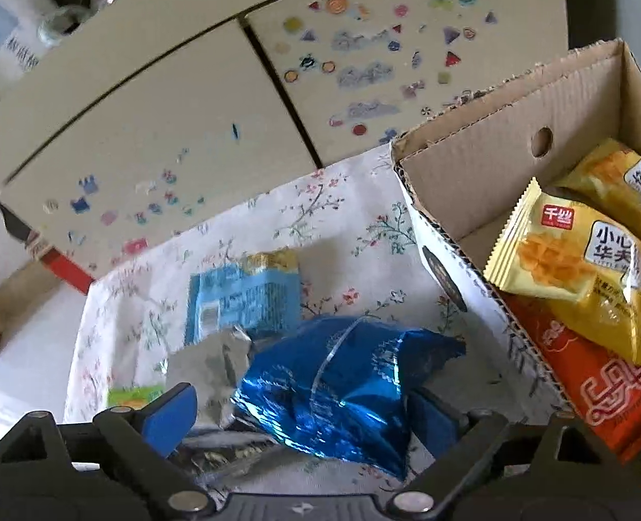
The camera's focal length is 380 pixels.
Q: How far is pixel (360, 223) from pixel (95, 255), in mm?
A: Roughly 266 mm in a straight line.
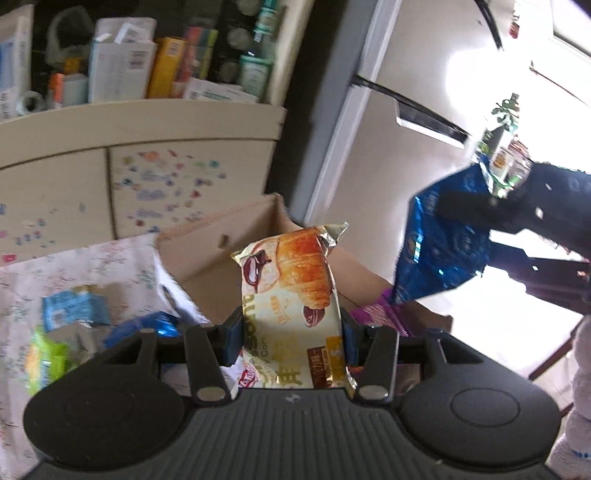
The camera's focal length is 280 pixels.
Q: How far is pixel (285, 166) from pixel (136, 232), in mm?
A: Roughly 318 mm in a straight line.
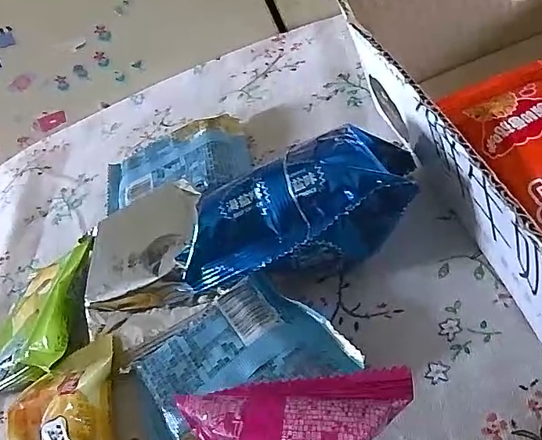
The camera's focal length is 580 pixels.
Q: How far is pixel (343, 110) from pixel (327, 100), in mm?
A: Roughly 18 mm in a straight line.
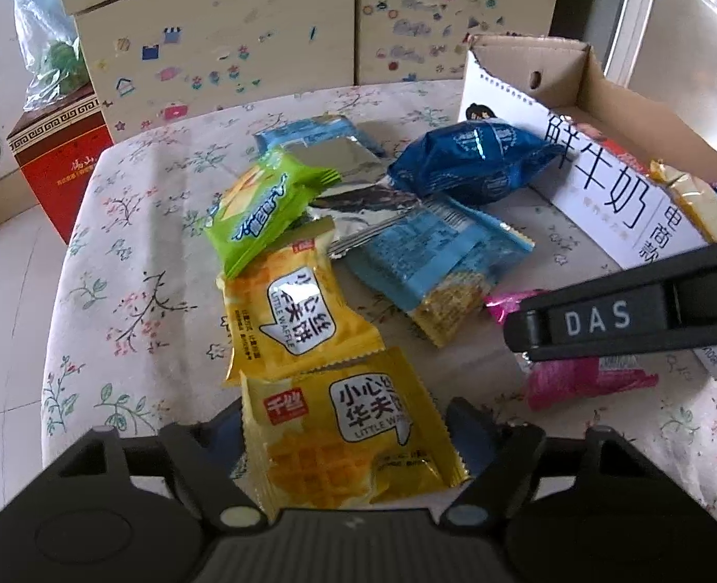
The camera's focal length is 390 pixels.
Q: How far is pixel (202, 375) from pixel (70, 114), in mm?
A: Roughly 514 mm in a straight line.
